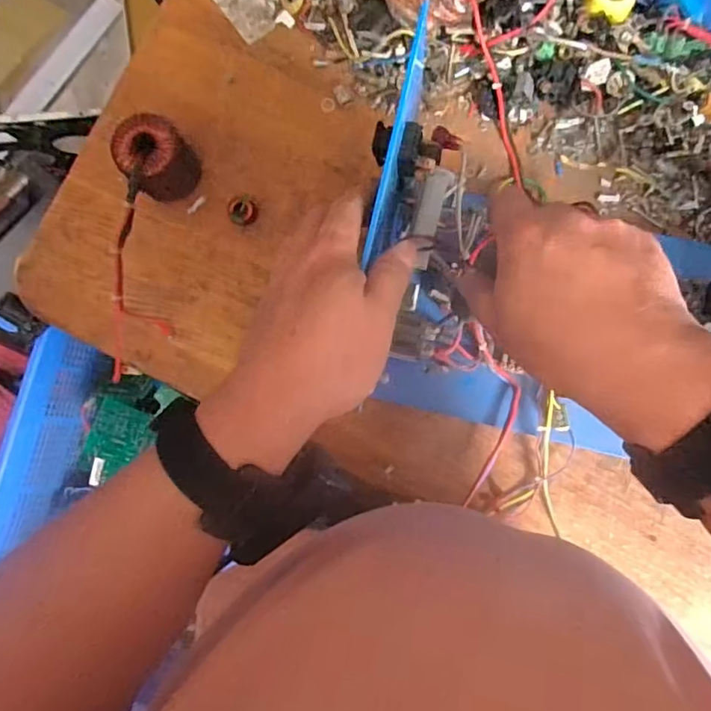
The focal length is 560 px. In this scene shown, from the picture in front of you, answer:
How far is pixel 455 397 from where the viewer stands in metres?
0.547

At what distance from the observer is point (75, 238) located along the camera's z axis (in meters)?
0.593

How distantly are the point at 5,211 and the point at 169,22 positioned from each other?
52.6 centimetres

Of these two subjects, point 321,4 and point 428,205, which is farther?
point 321,4

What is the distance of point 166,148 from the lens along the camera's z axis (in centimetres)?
51.2

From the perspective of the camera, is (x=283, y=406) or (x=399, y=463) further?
(x=399, y=463)

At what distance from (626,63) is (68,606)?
2.009 feet

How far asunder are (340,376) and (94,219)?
1.514ft

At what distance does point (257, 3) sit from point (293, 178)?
0.629 ft

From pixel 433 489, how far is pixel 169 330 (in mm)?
316

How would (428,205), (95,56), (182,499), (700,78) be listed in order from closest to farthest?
(182,499) < (428,205) < (700,78) < (95,56)

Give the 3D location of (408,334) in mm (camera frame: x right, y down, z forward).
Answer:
(45, -18, 471)

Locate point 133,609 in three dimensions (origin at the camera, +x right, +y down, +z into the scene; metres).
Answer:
(-0.096, 0.110, 0.245)

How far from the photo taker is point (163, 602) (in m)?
0.248

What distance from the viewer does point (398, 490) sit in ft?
1.820

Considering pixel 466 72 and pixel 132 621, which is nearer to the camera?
pixel 132 621

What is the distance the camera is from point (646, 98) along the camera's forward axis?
1.746 ft

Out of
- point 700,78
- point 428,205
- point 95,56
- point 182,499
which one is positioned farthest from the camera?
point 95,56

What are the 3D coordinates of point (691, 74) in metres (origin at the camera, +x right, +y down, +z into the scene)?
(0.331, -0.277, 0.533)

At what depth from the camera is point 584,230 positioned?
0.812 ft

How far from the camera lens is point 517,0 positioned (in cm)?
51.6

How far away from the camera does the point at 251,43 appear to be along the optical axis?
1.939 feet

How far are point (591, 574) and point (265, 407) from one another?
198 millimetres
